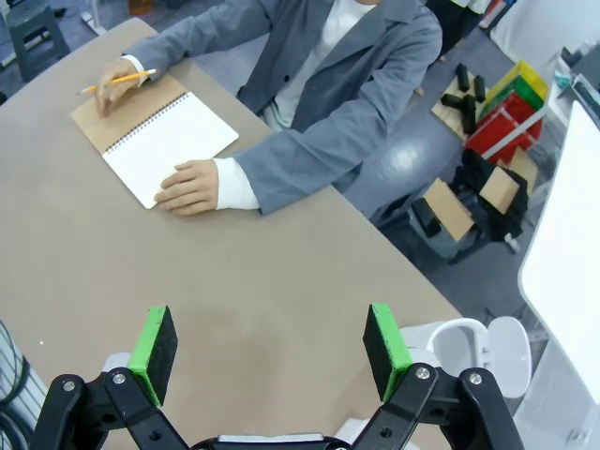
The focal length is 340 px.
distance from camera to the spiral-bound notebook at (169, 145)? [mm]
555
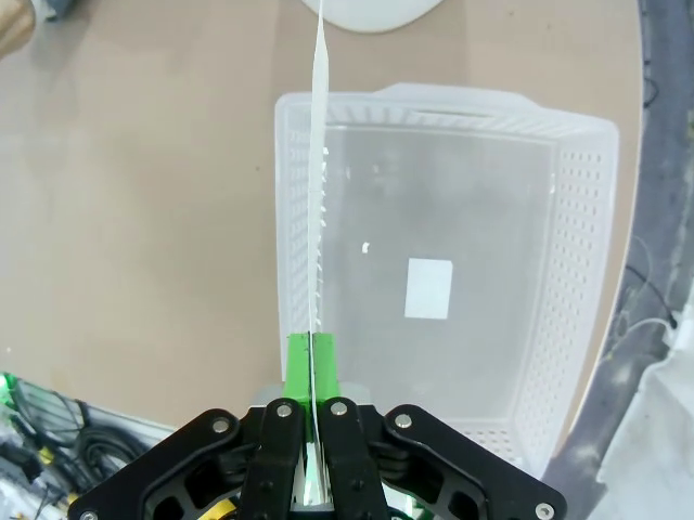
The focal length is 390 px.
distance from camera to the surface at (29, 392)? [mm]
594
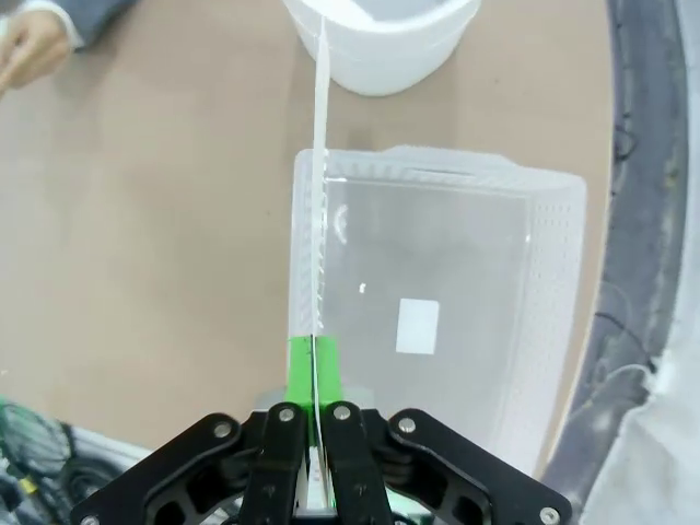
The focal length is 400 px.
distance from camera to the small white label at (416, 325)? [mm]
348
